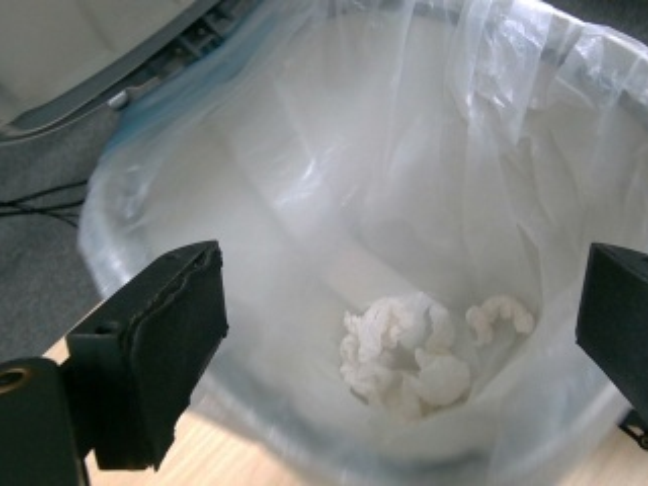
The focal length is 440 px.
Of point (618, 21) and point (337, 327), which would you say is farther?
point (618, 21)

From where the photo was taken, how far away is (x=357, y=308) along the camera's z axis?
344 millimetres

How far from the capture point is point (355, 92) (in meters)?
0.25

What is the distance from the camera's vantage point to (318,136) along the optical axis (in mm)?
269

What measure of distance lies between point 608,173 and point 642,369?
131 mm

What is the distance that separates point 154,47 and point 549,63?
16.1 centimetres

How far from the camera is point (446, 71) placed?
21.0 centimetres

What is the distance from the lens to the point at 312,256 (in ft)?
1.03

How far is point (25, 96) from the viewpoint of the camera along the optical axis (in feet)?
0.50

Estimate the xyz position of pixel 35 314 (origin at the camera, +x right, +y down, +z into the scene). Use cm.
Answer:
(-79.9, 20.1, 129.2)

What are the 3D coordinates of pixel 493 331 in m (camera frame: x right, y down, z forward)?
(0.124, 0.065, 0.313)

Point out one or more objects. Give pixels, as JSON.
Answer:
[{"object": "clear bag", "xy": [561, 112]}]

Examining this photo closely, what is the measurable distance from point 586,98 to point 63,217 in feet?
5.09

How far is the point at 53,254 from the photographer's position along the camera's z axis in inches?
54.10

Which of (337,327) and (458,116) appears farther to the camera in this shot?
(337,327)

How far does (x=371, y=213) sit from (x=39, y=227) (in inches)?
56.78

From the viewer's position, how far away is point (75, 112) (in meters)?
0.18
